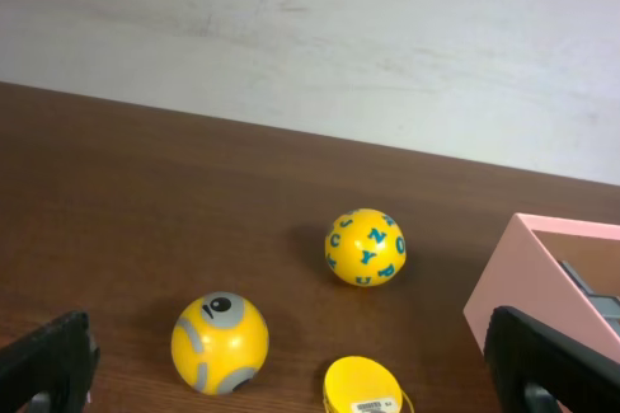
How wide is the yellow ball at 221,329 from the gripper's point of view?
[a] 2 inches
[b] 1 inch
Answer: a
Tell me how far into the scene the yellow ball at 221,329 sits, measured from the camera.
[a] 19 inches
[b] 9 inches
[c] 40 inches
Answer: b
